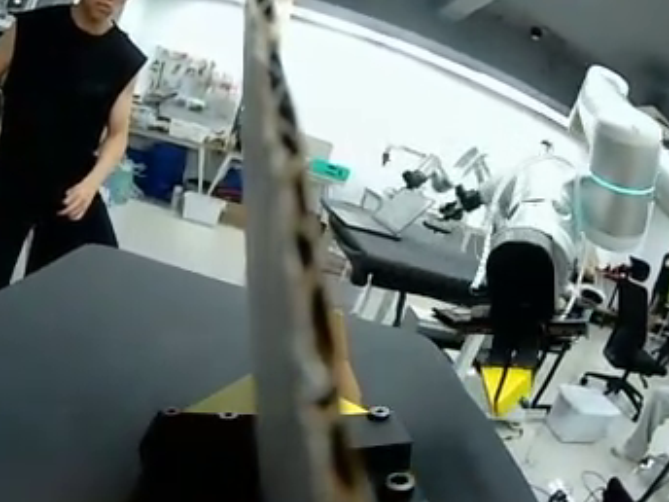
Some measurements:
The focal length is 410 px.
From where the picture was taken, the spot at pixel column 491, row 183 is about 5 feet away.
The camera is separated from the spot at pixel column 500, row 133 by 16 feet.
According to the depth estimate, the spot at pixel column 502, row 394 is 1 foot from the camera.
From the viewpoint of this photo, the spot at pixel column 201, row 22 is 14 feet away.
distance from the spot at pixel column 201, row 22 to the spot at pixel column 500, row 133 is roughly 13 feet
